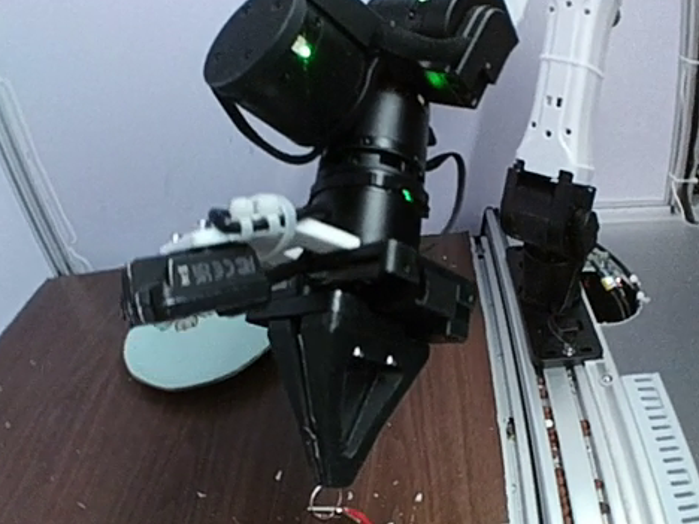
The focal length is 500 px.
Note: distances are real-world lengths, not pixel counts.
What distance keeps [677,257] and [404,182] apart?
48.3 centimetres

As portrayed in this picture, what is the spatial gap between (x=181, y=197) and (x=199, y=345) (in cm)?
29.6

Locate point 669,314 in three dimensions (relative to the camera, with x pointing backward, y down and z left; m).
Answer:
(-0.453, 0.048, -0.337)

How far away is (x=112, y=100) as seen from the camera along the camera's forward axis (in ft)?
2.176

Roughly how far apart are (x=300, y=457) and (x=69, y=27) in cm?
66.0

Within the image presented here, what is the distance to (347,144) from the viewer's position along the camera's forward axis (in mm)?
238

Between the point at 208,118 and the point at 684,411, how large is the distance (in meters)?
0.665

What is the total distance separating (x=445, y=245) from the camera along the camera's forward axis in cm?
64.3

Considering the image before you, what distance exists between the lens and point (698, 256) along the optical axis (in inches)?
20.69

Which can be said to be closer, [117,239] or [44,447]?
[44,447]

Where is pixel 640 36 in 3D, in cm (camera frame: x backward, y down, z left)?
(-53.0, -29.7, -36.9)

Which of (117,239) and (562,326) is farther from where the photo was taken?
(117,239)

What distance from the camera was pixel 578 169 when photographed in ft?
1.313

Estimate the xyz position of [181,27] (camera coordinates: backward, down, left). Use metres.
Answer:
(-0.598, -0.316, 0.221)

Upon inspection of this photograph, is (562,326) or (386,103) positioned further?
(562,326)

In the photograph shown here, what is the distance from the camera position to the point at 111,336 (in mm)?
590

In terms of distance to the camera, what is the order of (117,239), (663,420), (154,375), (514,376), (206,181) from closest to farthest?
(663,420) < (514,376) < (154,375) < (206,181) < (117,239)

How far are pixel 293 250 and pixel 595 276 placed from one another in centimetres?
43.4

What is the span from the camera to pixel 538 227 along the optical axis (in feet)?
1.386

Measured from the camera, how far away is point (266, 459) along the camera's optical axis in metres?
0.398

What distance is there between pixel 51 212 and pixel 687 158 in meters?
1.005

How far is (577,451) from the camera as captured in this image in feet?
1.147

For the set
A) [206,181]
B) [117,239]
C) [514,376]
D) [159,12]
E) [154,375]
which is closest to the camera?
[514,376]
